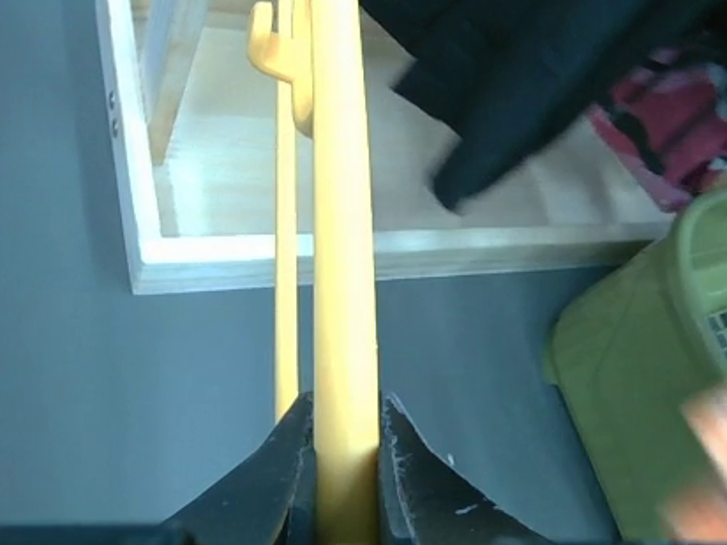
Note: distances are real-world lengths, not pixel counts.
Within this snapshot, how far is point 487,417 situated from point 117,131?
32.6cm

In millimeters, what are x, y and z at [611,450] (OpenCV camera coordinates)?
(185, 133, 511)

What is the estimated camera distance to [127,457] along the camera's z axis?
397 mm

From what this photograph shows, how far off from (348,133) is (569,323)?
0.467 metres

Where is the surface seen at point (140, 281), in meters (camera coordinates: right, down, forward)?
(-0.138, 0.006, 0.423)

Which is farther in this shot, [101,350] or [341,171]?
[101,350]

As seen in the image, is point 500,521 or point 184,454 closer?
point 500,521

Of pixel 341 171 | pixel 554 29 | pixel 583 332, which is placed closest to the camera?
pixel 341 171

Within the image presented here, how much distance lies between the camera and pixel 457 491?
8.9 cm

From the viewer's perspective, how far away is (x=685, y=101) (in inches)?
16.88

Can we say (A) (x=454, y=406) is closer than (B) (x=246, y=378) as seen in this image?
No

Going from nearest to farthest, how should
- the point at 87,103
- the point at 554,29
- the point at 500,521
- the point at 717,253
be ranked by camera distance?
1. the point at 500,521
2. the point at 554,29
3. the point at 87,103
4. the point at 717,253

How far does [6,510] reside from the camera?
0.361 meters

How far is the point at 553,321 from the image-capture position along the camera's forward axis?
566 mm

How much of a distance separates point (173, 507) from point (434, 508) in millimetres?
353

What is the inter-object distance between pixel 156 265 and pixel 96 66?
18.5 cm

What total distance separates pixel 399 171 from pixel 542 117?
0.715 feet

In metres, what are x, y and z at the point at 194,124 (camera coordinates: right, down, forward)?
(-0.123, -0.107, 0.507)

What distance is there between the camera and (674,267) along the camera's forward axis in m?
0.437

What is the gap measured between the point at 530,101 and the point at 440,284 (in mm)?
215

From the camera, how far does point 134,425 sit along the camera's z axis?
0.405 metres

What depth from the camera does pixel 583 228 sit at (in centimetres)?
55.6

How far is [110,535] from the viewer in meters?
0.033
